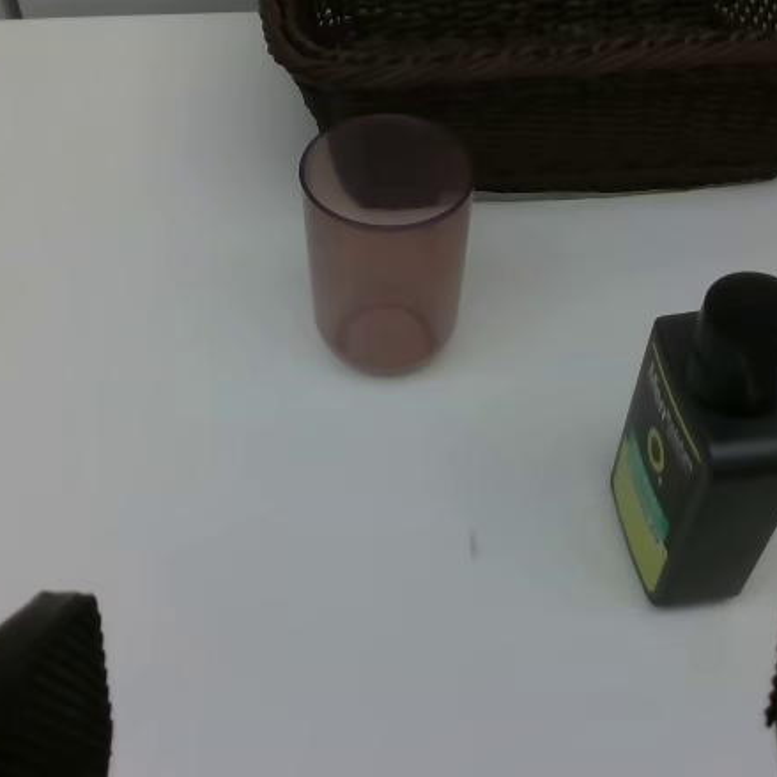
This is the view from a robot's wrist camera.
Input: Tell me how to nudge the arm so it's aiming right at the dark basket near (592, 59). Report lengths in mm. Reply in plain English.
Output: The move is 77 millimeters to the right and 13 millimeters up.
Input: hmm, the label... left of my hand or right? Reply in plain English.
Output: The label? right.
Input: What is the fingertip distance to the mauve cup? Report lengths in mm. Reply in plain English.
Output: 331 millimeters in a straight line.
